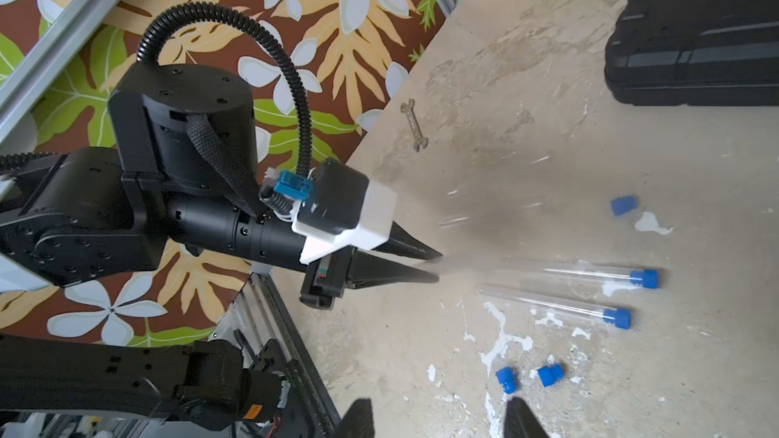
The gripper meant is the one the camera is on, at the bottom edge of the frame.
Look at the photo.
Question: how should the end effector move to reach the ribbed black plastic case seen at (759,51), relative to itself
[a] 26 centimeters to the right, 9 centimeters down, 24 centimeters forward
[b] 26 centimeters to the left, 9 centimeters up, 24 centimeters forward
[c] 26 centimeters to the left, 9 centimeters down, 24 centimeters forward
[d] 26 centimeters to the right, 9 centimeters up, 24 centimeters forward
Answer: [d]

